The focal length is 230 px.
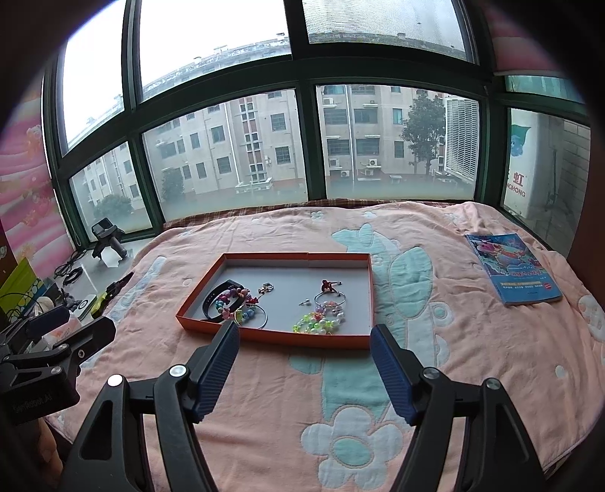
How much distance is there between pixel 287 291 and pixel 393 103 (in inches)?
24.12

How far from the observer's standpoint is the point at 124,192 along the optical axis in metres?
0.714

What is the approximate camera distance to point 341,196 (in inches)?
28.13

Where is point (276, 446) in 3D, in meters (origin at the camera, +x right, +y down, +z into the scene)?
(-0.028, 0.190, 0.183)

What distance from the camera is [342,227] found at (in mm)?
581

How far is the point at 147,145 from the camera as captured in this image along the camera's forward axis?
618 millimetres

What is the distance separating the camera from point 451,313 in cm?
29.9

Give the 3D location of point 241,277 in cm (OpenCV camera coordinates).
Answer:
(-12.2, 3.1, 44.6)

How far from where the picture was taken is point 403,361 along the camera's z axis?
0.257 ft

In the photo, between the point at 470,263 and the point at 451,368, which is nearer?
the point at 451,368

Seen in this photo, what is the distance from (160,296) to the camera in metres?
0.420

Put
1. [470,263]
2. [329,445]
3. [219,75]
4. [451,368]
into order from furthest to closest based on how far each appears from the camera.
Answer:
[219,75] > [470,263] > [451,368] > [329,445]

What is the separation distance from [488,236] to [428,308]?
32.0 centimetres

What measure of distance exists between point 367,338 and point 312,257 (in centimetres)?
21.3

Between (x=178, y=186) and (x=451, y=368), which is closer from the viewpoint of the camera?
(x=451, y=368)

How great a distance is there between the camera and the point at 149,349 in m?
0.304

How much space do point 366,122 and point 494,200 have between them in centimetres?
53.8
